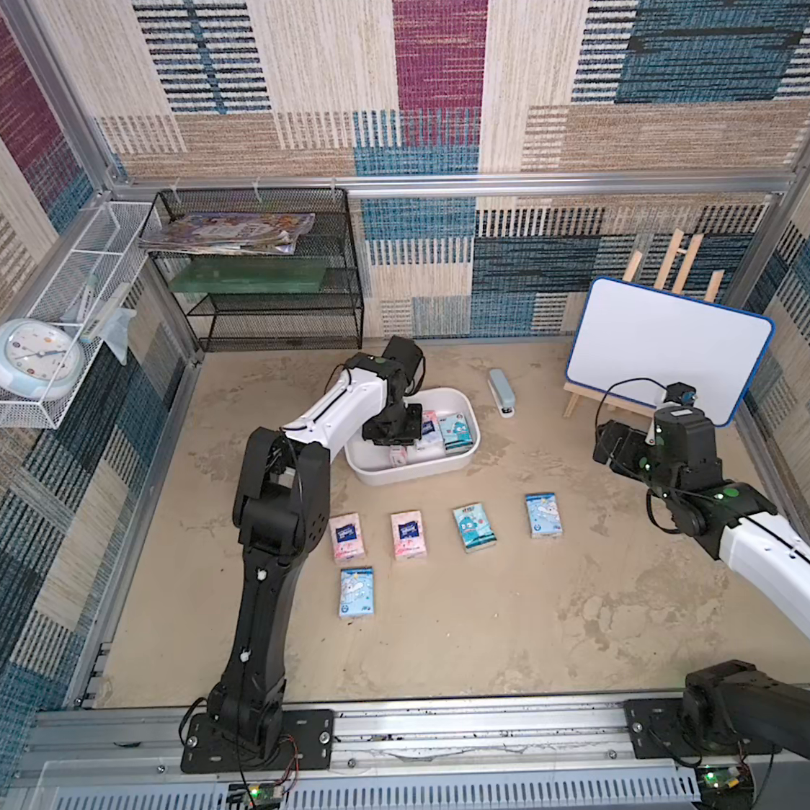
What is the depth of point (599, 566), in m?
0.903
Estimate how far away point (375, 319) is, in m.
1.216
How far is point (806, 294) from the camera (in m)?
0.967
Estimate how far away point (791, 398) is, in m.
1.019
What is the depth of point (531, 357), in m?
1.218
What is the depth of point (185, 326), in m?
1.025
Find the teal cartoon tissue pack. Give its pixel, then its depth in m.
(475, 530), 0.916 m
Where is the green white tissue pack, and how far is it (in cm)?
(454, 429), 104.3 cm
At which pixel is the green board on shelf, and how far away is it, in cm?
(202, 274), 100.5 cm
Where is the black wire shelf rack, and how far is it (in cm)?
(331, 319), 121.4 cm
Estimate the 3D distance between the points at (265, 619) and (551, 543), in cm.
49.7
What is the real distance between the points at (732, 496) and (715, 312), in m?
0.405
